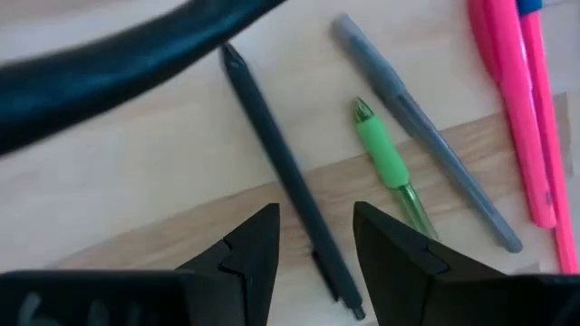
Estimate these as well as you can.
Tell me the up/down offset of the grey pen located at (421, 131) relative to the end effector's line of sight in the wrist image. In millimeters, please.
Up: 23 millimetres.
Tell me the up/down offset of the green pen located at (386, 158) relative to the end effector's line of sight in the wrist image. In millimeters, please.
Up: 13 millimetres.
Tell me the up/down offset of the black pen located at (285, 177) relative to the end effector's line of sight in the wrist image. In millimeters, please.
Up: 5 millimetres.
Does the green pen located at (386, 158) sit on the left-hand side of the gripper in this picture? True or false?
False.
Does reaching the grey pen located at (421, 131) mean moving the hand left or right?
Right.
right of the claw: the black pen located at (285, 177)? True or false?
False.
